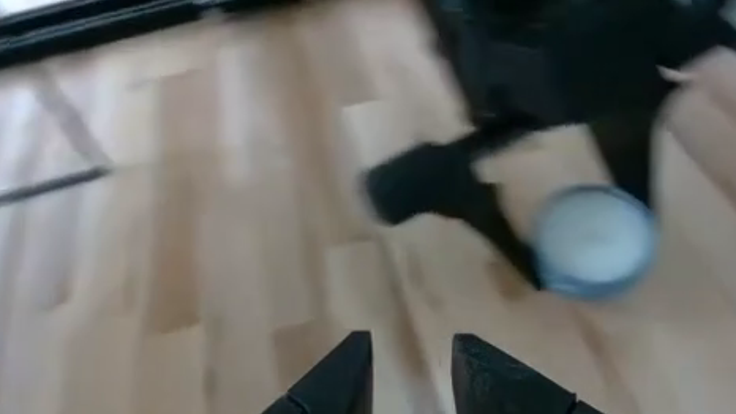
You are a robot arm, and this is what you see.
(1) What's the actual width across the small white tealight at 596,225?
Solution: 6.0 cm.
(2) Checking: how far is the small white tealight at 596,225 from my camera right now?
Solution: 27.9 cm.
